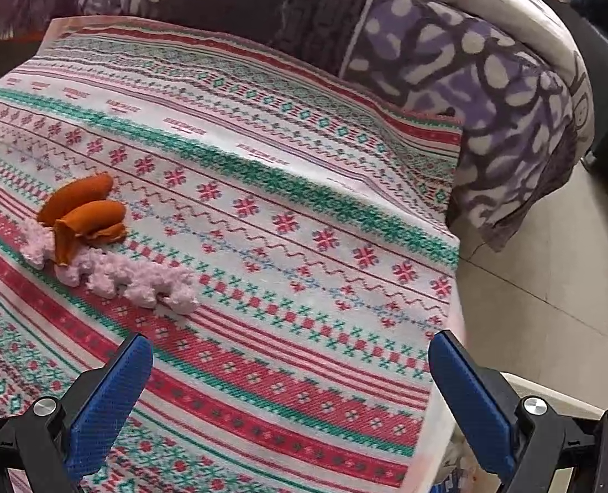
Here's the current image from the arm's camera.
**Question:** Which is farther from the spot the photo was taken from, the surface at (5,269) or the surface at (443,347)?
**Answer:** the surface at (5,269)

**Question:** Which one is closer up, the surface at (335,433) or the surface at (373,26)?
**Answer:** the surface at (335,433)

**Question:** How much distance separates the camera from the surface at (67,251)?
**Answer:** ~0.177 meters

**Question:** How much distance separates the camera from the surface at (170,410)?
**Answer:** ~0.162 meters

**Question:** At what distance from the camera does the surface at (185,398) appear?
**Answer:** ~0.167 meters

**Question:** How far from the surface at (335,433) is the surface at (5,269)?
**Answer:** ~0.253 meters

